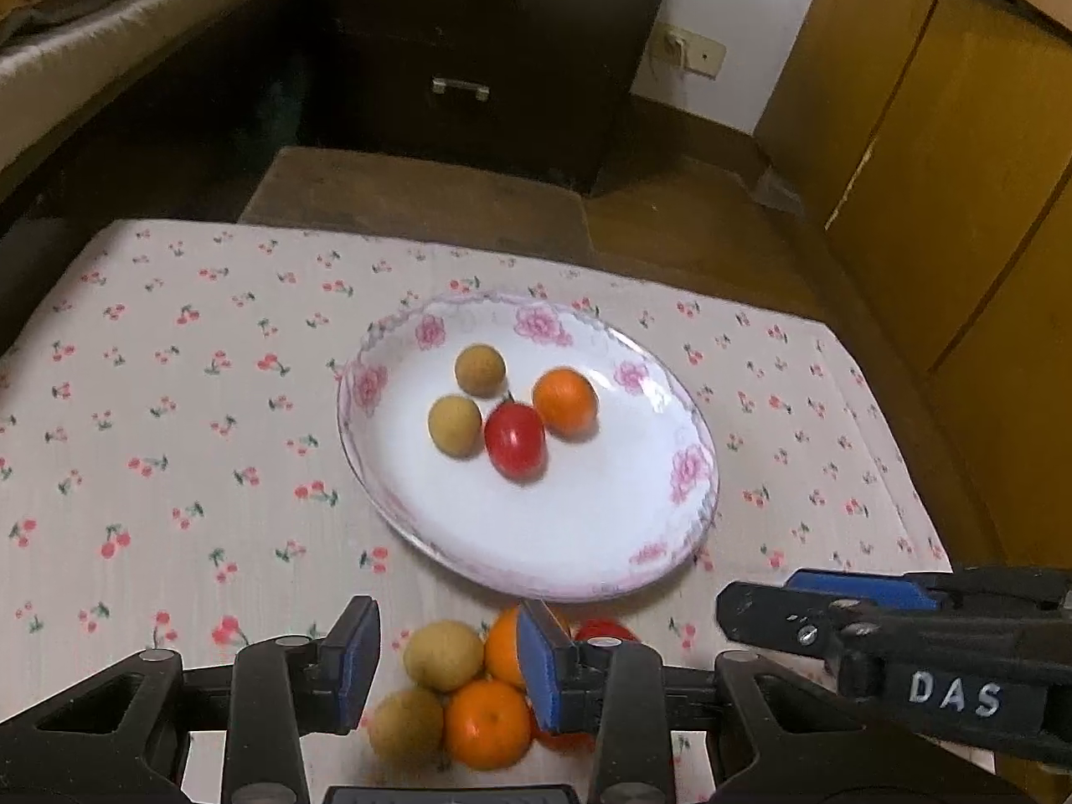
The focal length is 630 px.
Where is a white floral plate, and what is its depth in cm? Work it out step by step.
Position in the image: (619, 506)
Endpoints: (362, 345), (694, 547)
Size in pixels = √((694 − 362)² + (547 − 345)²) = 389 px
Actual size ≈ 18.5 cm
Depth = focal length × actual size / size in pixels = 630 × 18.5 / 389 = 30.0 cm
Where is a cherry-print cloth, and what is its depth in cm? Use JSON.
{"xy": [144, 476], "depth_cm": 27.0}
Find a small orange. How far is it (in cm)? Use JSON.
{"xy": [488, 722], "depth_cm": 21.5}
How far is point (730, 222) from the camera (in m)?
1.19
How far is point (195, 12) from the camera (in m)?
0.45
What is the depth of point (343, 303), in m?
0.37
